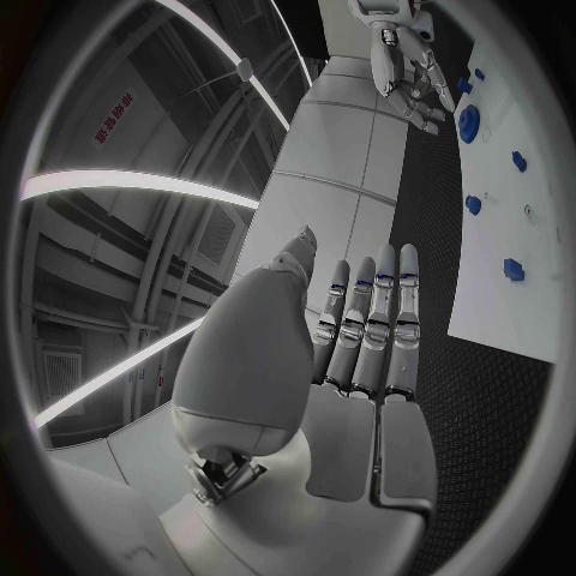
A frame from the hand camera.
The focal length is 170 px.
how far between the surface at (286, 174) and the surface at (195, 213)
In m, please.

Roughly 1.627 meters in a straight line.

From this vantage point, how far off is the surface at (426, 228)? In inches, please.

Approximately 10.5 inches.

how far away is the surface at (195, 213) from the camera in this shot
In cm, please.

About 211.6 centimeters from the camera.

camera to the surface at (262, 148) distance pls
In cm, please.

I'd say 275.6 centimeters.

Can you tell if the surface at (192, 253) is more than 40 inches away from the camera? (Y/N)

Y

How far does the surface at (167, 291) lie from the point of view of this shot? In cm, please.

Somewhere near 208.7 centimeters.

